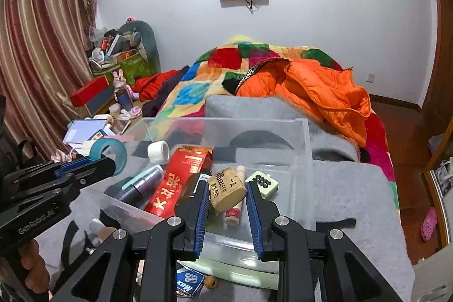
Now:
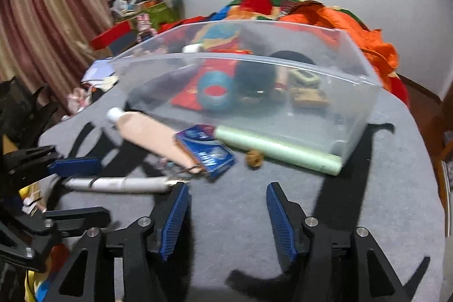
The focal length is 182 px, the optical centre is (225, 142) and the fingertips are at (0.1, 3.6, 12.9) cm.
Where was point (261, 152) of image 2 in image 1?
[217, 277]
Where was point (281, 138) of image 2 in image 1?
[233, 267]
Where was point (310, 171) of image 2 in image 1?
[258, 288]
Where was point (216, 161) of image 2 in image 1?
[191, 285]
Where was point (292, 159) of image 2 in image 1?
[242, 281]
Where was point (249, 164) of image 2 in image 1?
[208, 286]
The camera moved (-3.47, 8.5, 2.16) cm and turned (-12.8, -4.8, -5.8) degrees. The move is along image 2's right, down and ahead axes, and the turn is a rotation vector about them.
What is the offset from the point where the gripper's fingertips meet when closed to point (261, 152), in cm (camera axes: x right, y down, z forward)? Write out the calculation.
Match in image 1: (217, 277)
Lens distortion: too large to triangulate
Depth by eye ≈ 14.0 cm
Right of the camera = (x - centre x) · depth / focal length = (261 - 225) · 14.0 / 182 = 2.8 cm
Down from the camera = (y - centre y) · depth / focal length = (152 - 142) · 14.0 / 182 = 0.8 cm
From the fingertips = (right, down, depth) - fingertips = (2.8, 0.8, 14.0) - (0.1, 3.6, 12.9) = (2.7, -2.8, 1.1) cm
Is that point where the fingertips would close? no
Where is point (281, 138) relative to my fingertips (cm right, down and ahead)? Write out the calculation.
Match in image 1: (233, 267)
Lens distortion: too large to triangulate
Depth by eye ≈ 14.0 cm
Right of the camera ≈ 4.5 cm
Down from the camera ≈ -0.3 cm
From the fingertips = (right, down, depth) - fingertips = (4.5, -0.3, 14.0) - (0.1, 3.6, 12.9) = (4.4, -3.9, 1.1) cm
Is that point where the fingertips would close? no
